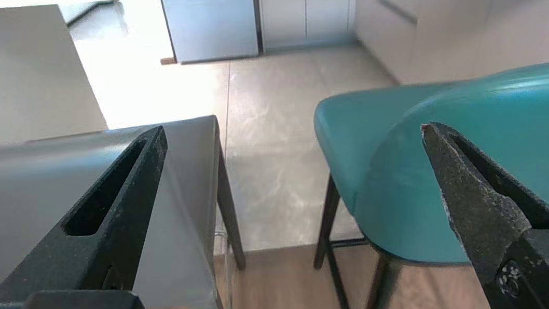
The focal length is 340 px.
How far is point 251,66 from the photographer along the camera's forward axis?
231.3cm

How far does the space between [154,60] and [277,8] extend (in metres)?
1.016

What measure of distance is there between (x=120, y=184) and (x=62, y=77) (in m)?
1.301

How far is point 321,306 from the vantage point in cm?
96.4

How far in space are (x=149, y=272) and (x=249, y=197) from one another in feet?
3.155

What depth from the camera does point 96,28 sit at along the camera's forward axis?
336.7 centimetres

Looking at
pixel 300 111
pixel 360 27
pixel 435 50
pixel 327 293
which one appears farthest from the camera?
pixel 360 27

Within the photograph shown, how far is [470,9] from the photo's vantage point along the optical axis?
1.146m

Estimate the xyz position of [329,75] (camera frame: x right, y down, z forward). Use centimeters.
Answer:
(35.0, -50.1, 211.7)

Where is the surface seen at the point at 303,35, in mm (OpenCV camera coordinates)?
(217, -884, 2464)

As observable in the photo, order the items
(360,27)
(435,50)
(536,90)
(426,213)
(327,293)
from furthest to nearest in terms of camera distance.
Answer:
(360,27) → (435,50) → (327,293) → (426,213) → (536,90)

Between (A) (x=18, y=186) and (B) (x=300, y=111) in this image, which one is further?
(B) (x=300, y=111)

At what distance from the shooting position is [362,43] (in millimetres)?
2429

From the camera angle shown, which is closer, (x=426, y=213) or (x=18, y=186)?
(x=18, y=186)

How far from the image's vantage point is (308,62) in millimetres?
2304

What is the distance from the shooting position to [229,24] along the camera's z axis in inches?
90.40

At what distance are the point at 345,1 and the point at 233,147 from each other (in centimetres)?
146.7

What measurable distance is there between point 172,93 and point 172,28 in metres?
0.535

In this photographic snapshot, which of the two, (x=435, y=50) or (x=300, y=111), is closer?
(x=435, y=50)

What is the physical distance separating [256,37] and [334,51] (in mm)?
579

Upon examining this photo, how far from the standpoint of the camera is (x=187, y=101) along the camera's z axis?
6.514 ft

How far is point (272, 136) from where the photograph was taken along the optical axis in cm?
163.5

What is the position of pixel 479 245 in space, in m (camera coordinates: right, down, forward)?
(0.053, 0.023, 0.086)
